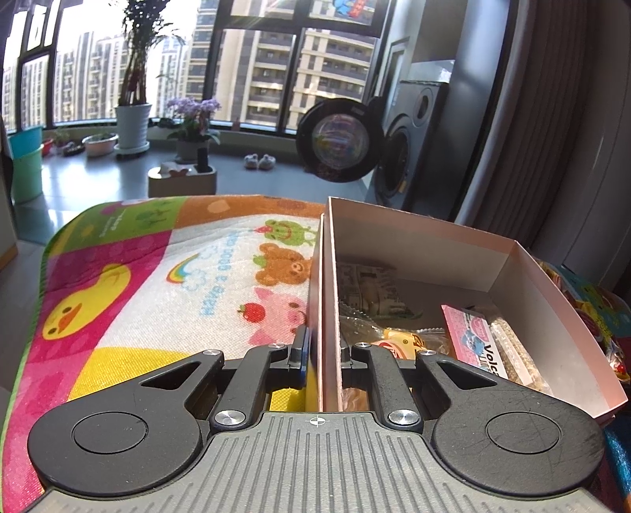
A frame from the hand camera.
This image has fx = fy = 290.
From the camera's viewpoint, the farther of point column 88, row 114 and point column 113, row 205 is point column 88, row 114.
The depth of point column 172, row 27 is 5.2 feet.
From the camera's viewpoint, the closer of point column 259, row 76 and point column 385, row 370 is point column 385, row 370.
In camera coordinates, point column 109, row 75 has a depth of 6.1 feet.
The direct distance between point column 385, row 370 and point column 259, row 76 works out to 8.4 feet.
A string stretched from point column 109, row 75 to point column 88, row 114 would measure 1.6 feet.
